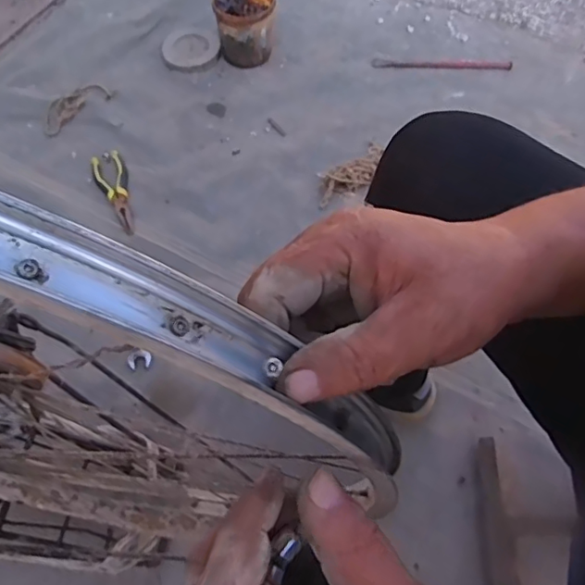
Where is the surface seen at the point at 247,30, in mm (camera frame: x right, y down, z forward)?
(-85, -494, 1017)

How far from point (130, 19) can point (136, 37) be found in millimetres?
55

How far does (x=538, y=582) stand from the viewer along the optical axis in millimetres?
710

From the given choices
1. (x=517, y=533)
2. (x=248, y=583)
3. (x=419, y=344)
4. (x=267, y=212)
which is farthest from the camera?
(x=267, y=212)

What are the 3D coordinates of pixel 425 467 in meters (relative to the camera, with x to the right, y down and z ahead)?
(0.179, 0.236, 0.769)

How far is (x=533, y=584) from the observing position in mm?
710

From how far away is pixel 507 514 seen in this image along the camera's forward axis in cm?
73.8

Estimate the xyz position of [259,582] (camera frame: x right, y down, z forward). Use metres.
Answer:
(-0.011, 0.093, 0.182)

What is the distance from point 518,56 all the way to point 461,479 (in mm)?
820

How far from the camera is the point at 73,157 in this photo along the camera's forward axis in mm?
997

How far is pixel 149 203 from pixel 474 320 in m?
0.822

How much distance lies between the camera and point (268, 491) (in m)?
0.197

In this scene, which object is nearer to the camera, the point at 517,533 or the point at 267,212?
the point at 517,533

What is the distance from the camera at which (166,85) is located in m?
1.083

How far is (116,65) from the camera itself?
3.622 ft

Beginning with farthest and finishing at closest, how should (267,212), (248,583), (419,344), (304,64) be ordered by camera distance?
1. (304,64)
2. (267,212)
3. (419,344)
4. (248,583)

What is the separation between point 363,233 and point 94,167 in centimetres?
87.4

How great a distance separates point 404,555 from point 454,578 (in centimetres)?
6.4

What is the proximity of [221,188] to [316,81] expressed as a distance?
29.6cm

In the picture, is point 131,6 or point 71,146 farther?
point 131,6

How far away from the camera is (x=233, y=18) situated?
1.004 m

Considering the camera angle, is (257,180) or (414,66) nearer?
(257,180)

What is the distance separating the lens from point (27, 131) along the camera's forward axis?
101.0 centimetres
